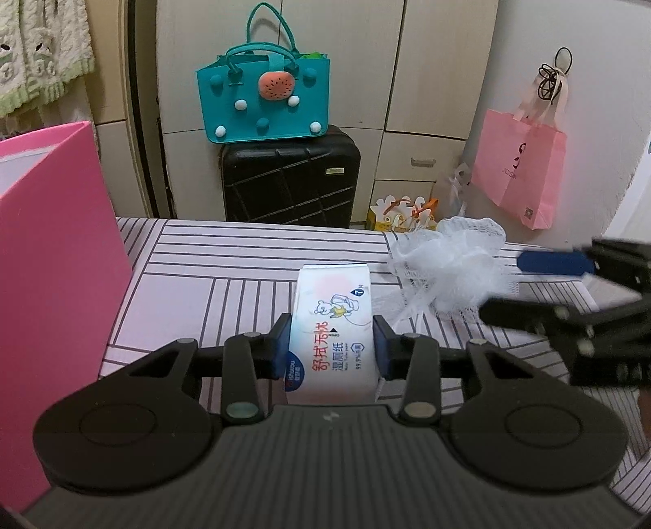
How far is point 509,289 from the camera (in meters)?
0.156

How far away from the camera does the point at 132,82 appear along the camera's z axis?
482 mm

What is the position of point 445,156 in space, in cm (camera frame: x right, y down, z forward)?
(43.2, -35.2, 103.0)

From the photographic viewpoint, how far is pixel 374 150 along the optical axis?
3.181 feet

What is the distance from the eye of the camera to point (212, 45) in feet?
2.086

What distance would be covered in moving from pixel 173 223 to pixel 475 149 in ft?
3.406

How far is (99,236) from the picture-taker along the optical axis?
0.135 metres

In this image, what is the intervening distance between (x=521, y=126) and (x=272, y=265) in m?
0.786

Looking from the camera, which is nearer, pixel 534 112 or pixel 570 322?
pixel 570 322

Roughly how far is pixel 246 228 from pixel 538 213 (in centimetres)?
69.8

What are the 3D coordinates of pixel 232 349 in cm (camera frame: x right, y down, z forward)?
(-3.3, 3.3, 9.6)

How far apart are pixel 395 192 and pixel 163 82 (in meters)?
0.878

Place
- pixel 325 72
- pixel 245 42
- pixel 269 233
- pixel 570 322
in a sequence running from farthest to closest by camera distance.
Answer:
1. pixel 245 42
2. pixel 325 72
3. pixel 269 233
4. pixel 570 322

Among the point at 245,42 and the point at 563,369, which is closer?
the point at 563,369

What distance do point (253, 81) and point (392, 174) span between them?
0.620 m

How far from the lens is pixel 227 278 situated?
0.636ft

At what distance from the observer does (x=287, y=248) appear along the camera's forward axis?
22.3 cm

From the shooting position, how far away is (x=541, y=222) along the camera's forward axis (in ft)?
2.061

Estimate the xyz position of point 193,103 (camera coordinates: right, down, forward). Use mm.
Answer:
(-385, -423, 733)

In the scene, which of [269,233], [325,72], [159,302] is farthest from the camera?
[325,72]

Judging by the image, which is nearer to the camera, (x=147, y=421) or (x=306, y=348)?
(x=147, y=421)

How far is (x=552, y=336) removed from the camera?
0.103 metres

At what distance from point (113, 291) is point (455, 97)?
1.068 m
